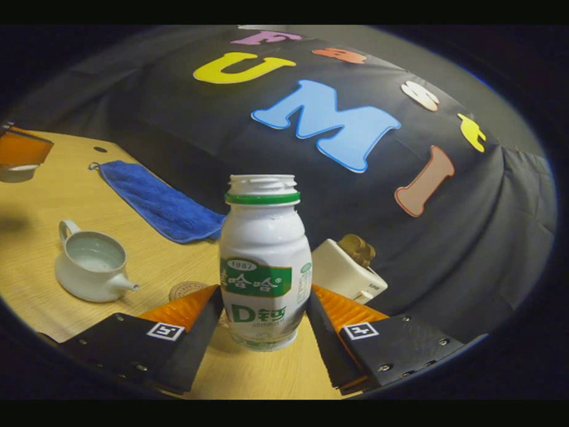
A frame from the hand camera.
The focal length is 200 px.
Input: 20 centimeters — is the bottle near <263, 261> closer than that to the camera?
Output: Yes.
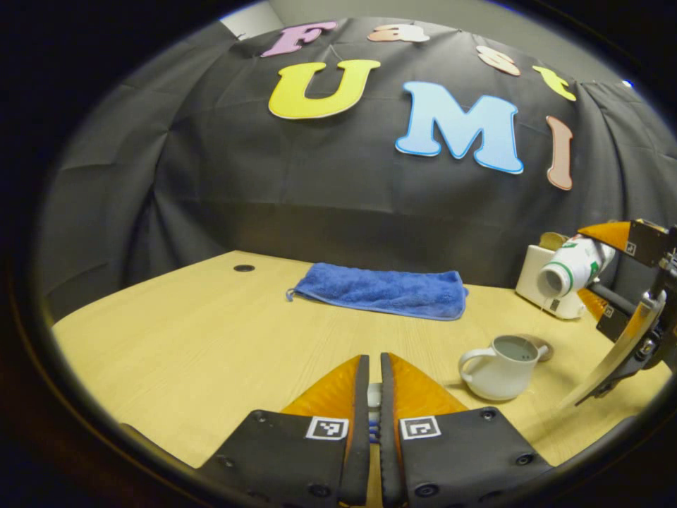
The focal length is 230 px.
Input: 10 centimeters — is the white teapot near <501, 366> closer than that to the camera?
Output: No.
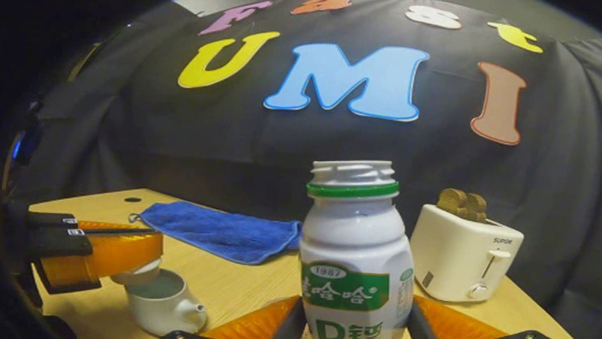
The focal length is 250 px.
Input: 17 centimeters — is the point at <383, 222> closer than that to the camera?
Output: Yes.
